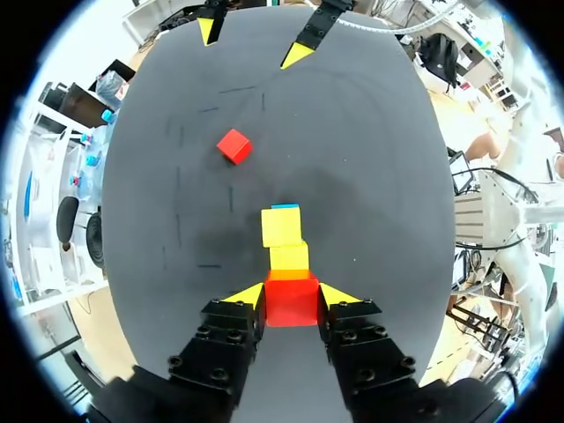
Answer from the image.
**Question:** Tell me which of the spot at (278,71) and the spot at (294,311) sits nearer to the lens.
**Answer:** the spot at (294,311)

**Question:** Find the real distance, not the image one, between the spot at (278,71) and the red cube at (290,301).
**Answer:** around 0.326 metres

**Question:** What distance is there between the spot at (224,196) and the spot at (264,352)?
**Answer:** around 0.240 metres

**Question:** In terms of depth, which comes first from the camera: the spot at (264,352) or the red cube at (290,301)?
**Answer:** the red cube at (290,301)

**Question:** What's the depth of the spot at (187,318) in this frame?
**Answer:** around 0.223 metres

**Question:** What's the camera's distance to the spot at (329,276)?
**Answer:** around 0.233 metres

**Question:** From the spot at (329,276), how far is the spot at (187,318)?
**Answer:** around 0.226 metres

